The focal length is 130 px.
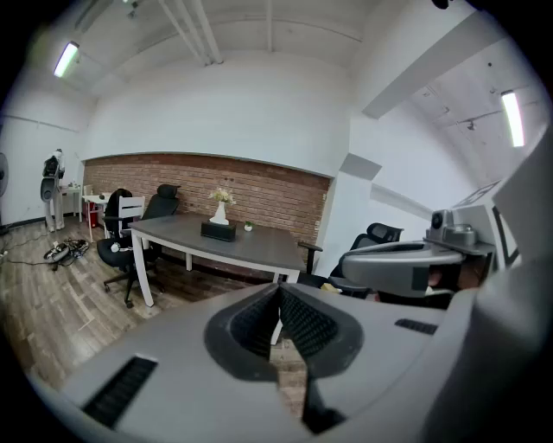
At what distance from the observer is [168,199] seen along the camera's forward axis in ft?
3.871

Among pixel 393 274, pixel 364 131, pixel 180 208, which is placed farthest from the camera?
pixel 180 208

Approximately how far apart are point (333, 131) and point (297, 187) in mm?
728

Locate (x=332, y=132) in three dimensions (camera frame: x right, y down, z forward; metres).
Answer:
(0.587, -0.951, 1.173)

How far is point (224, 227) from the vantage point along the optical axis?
2.573 ft

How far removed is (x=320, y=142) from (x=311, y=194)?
1.854 feet

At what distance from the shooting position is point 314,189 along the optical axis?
4.630ft

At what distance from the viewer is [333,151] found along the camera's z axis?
1.210 meters

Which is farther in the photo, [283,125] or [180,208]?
[180,208]

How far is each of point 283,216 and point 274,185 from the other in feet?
1.184

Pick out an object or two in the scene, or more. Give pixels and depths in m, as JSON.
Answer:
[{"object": "box", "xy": [218, 229], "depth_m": 0.785}]

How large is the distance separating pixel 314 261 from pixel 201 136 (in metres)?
1.868

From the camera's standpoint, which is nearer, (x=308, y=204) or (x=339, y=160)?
(x=339, y=160)

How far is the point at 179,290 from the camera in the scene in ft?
3.686

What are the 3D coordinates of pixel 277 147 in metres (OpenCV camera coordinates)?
(0.006, -0.746, 1.204)

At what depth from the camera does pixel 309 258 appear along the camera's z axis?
120.3 centimetres

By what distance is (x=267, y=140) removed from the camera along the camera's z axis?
118.9 centimetres

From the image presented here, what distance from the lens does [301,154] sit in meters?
1.216
